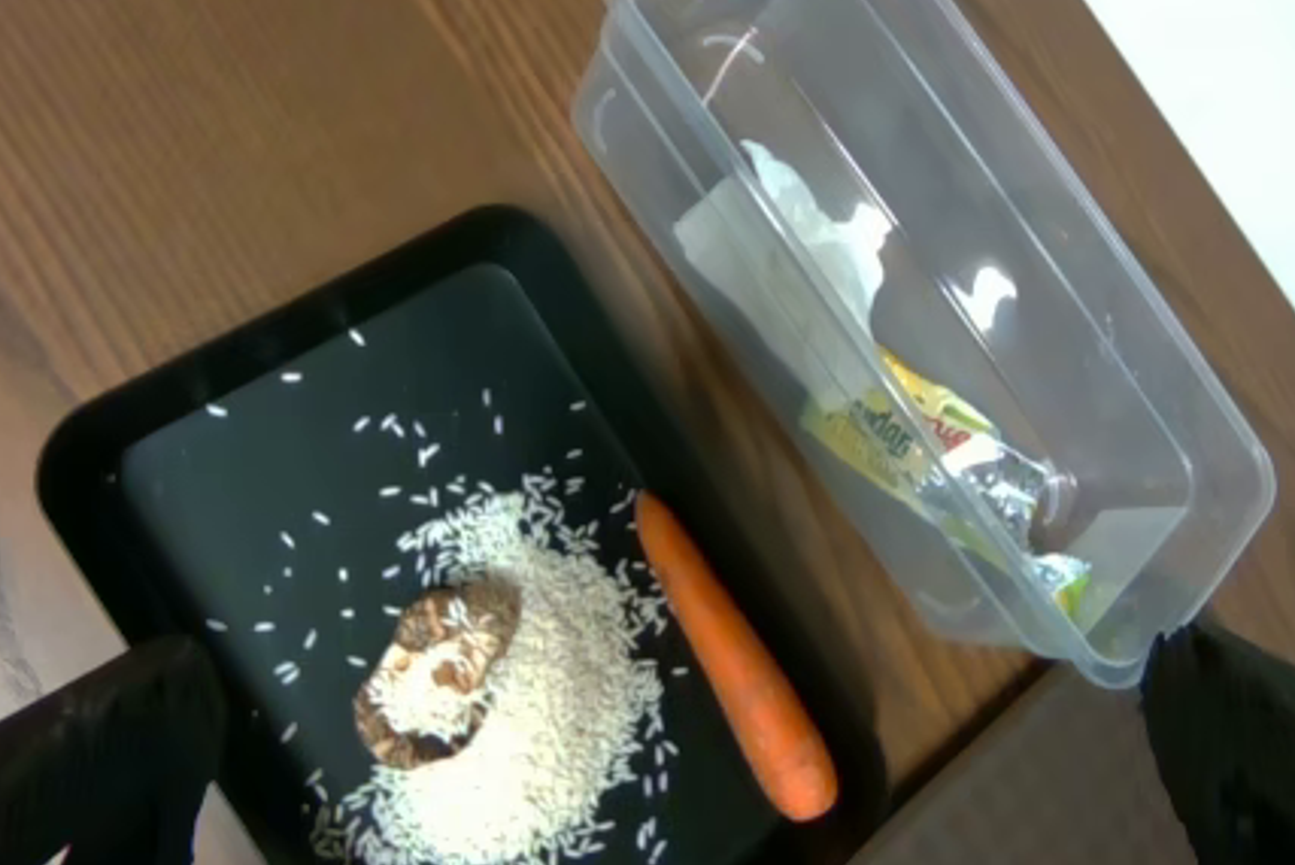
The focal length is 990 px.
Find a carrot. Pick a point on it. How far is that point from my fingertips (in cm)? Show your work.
Where the fingertips would meet: at (676, 681), depth ≈ 9.5 cm
Carrot: at (777, 736), depth ≈ 36.8 cm
Ahead = object depth − fingertip depth = 36.8 − 9.5 = 27.3 cm
Right of the fingertips ≈ 3.5 cm
Down from the fingertips ≈ 11.7 cm
Distance = √(ahead² + right² + down²) = √(27.3² + 3.5² + 11.7²) = 29.9 cm
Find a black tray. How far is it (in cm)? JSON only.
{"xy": [177, 484], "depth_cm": 34.0}
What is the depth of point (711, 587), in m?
0.380
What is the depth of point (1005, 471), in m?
0.456
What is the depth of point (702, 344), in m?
0.428
